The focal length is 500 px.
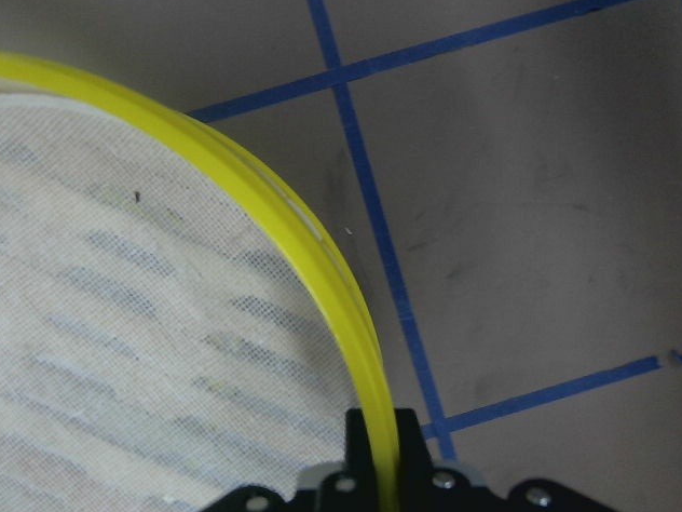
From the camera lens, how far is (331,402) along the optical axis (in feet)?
0.53

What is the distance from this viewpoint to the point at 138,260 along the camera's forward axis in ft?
0.54

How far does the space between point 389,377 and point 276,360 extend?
0.579 ft

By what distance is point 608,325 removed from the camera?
12.86 inches

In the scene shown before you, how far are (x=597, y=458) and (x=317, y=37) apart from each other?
33.1 cm

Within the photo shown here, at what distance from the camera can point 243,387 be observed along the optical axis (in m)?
0.17

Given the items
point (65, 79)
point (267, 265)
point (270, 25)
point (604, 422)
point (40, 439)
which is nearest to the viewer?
point (65, 79)

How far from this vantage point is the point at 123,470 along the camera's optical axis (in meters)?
0.18

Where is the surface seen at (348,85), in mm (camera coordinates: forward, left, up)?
(314, -4, 107)

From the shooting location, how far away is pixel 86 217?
0.16 m

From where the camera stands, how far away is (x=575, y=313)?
0.33m

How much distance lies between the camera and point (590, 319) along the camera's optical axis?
1.070 ft

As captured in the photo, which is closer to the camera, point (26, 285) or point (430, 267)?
point (26, 285)

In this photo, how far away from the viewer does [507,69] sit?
0.32m

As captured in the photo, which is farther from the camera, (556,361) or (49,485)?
(556,361)

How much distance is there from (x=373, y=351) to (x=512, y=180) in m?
0.23

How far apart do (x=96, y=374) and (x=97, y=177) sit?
0.229 ft

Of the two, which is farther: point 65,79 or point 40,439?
point 40,439

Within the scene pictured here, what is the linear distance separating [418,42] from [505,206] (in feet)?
0.39

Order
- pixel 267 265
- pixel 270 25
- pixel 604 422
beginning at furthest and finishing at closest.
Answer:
1. pixel 604 422
2. pixel 270 25
3. pixel 267 265

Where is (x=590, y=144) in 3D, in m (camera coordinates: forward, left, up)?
(0.319, -0.161, 0.072)

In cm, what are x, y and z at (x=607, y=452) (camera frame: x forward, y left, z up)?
(33.2, -17.8, -13.1)

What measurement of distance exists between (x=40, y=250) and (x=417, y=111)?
229mm
